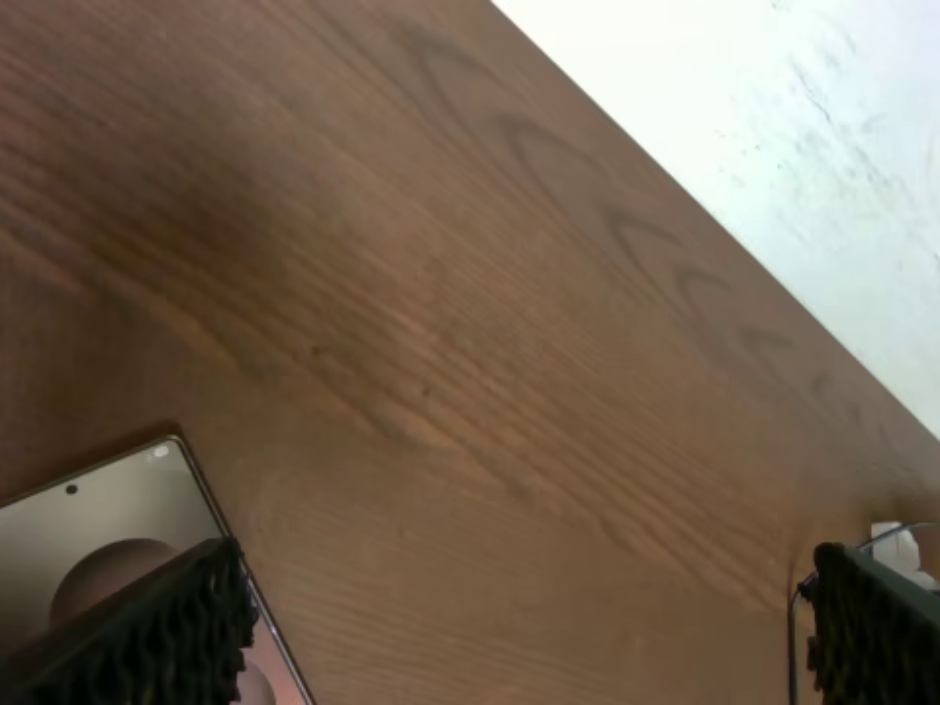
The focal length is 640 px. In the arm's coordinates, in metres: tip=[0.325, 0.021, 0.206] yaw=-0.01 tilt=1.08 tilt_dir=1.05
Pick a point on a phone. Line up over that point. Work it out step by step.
Phone: at (30, 559)
Spot straight below the gripper: (160, 608)
Offset right in the image ≈ -0.044 m
Offset up in the image ≈ 0.014 m
Image right, in the arm's axes = (cos(yaw), sin(yaw)) = (cos(-0.01), sin(-0.01)) = (1.000, -0.010)
Image up, in the arm's axes = (-sin(yaw), cos(yaw)) = (0.010, 1.000)
Move = offset right × image right + offset up × image up = -0.044 × (1.000, -0.010) + 0.014 × (0.010, 1.000) = (-0.044, 0.014) m
Goal = tip + move = (0.325, 0.021) + (-0.044, 0.014) = (0.281, 0.035) m
Distance to move = √((-0.044)² + 0.014²) = 0.046 m
Lined up before moving (within 0.02 m)? 0.046 ≥ 0.02, so no
